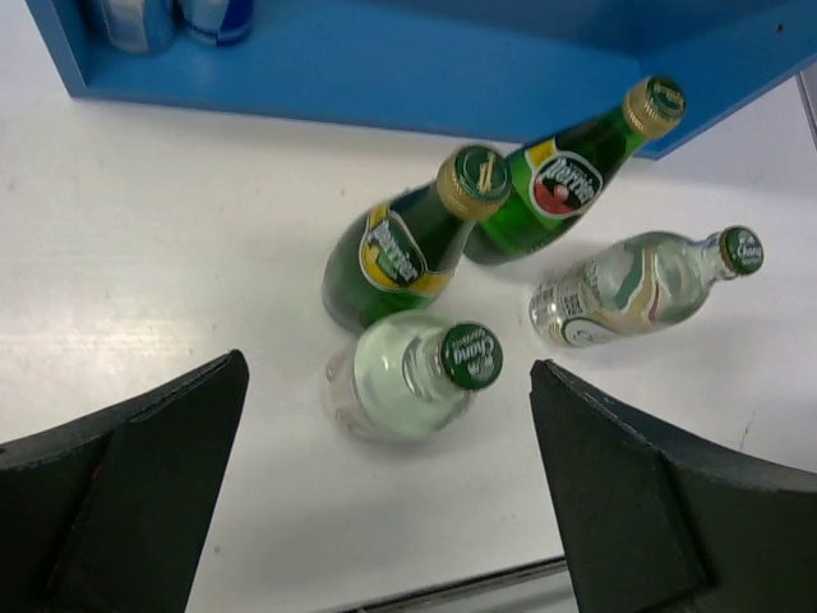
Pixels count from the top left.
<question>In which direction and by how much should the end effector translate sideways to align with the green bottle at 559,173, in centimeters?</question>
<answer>Right 9.3cm.</answer>
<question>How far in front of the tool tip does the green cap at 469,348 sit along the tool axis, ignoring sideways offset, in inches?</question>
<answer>1.2in.</answer>
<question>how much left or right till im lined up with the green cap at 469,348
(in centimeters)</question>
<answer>Right 3.0cm.</answer>
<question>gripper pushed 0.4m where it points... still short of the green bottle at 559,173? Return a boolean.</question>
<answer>False</answer>
